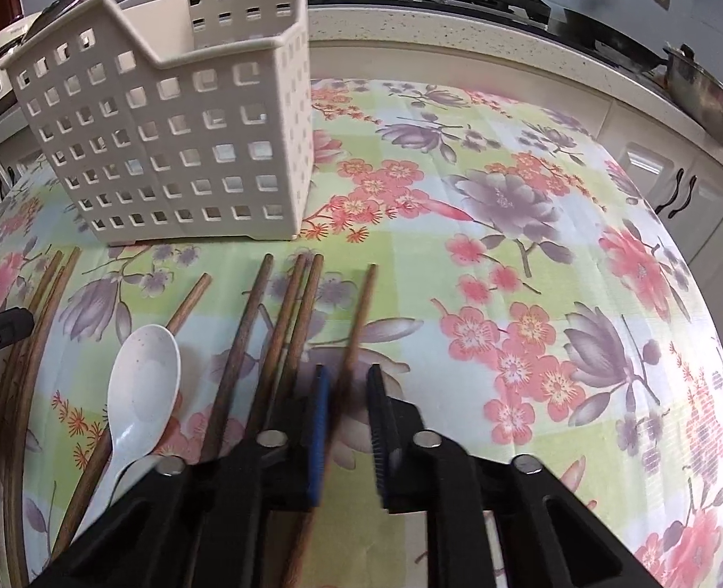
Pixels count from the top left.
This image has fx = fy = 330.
the floral-cloth counter at (528, 264) camera distance: 17.4 centimeters
the spot at pixel (260, 366) camera distance: 13.4 centimeters
the spot at pixel (191, 186) camera distance: 13.8 centimeters
the spot at pixel (577, 296) camera distance: 16.3 centimeters
the spot at pixel (106, 152) camera distance: 11.3 centimeters
the spot at pixel (480, 328) camera distance: 14.9 centimeters
the spot at pixel (458, 387)/the spot at pixel (438, 254) farther from lens: the spot at pixel (438, 254)
the spot at pixel (191, 186) to the floral-cloth counter at (528, 264) straight line: 18.6 centimeters
